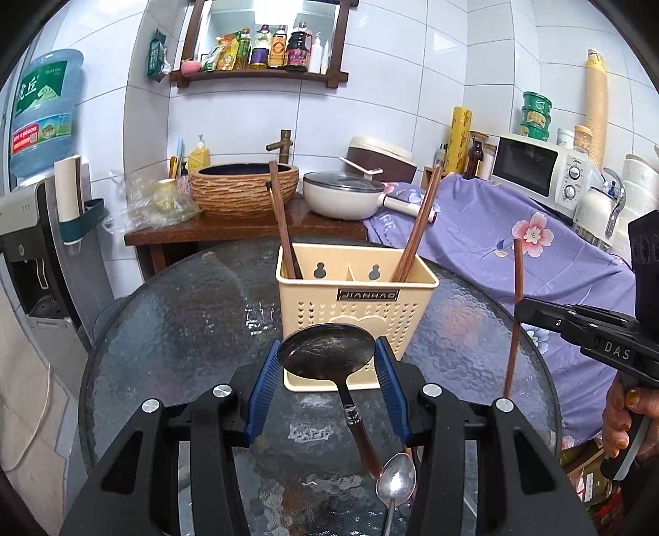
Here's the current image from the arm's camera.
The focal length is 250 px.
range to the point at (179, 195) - 0.691 m
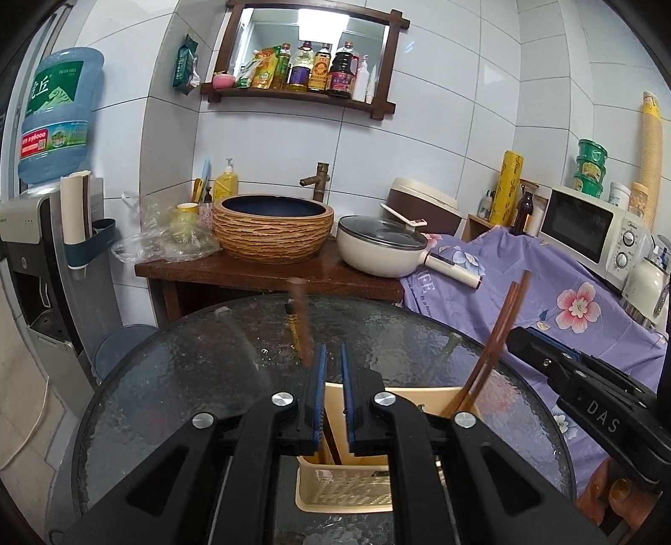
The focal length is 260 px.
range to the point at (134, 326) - 0.698 m
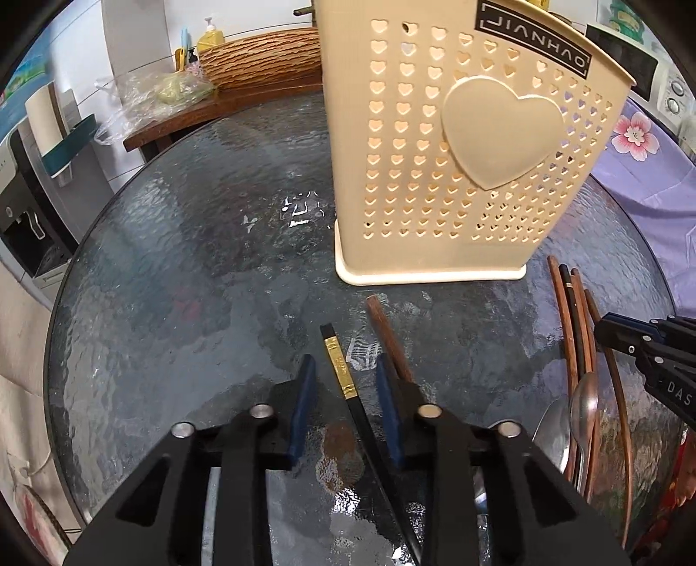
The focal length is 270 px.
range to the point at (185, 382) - 0.124 m
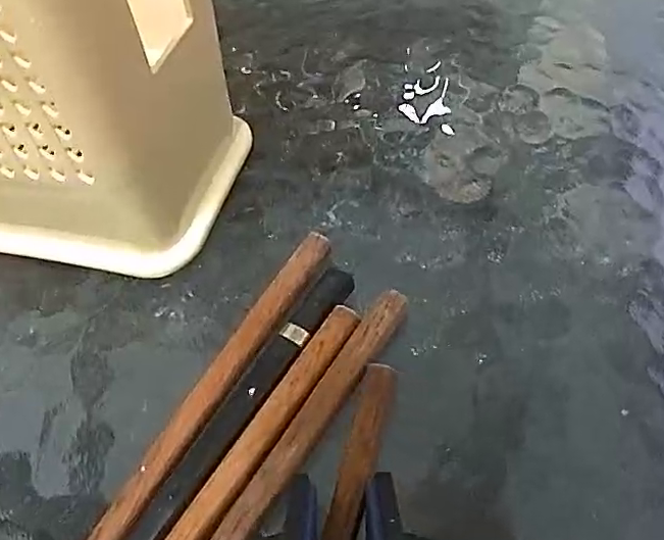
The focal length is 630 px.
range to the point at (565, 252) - 0.163 m
